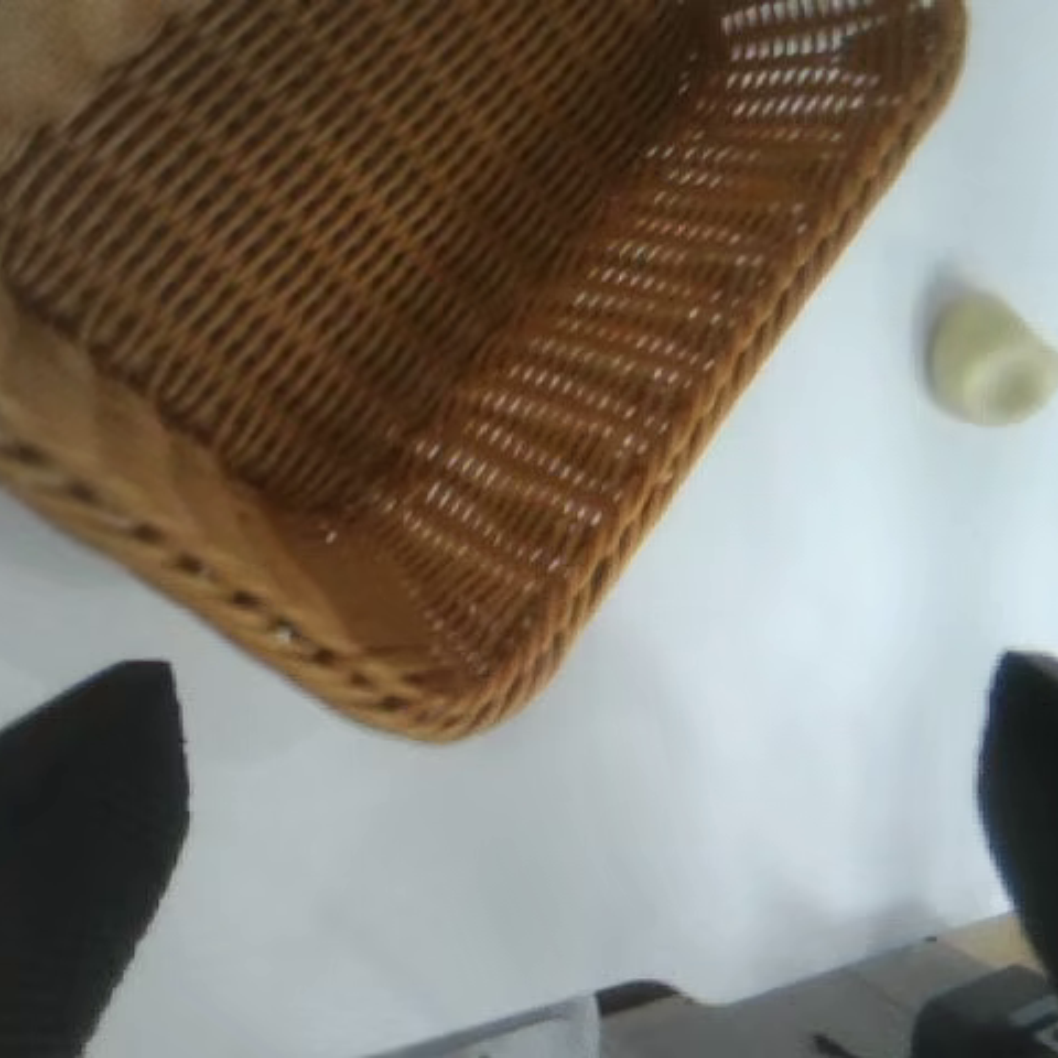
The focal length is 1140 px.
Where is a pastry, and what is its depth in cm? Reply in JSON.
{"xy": [990, 360], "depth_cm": 49.0}
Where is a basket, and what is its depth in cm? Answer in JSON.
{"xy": [607, 552], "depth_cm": 27.9}
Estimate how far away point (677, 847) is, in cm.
45.2
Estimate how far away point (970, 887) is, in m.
0.582
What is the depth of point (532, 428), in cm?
31.8
